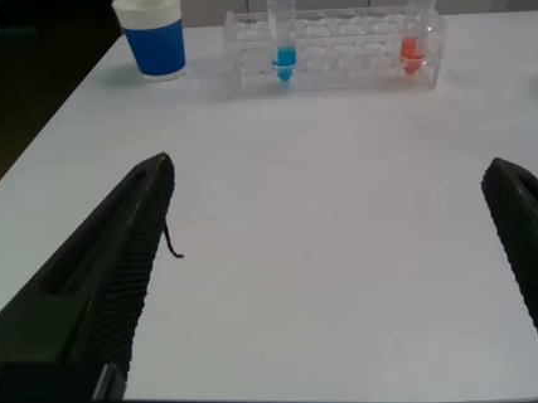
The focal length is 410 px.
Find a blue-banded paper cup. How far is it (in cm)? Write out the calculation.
Pixel: (148, 9)
Endpoints: (126, 37), (181, 33)
Size in pixels = √((181 − 126)² + (37 − 33)²) = 55 px
True size ≈ 6.4 cm
Depth = focal length × true size / size in pixels = 410 × 6.4 / 55 = 47.7 cm
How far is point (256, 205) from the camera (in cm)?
33.0
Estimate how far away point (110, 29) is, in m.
2.86
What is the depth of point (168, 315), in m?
0.26
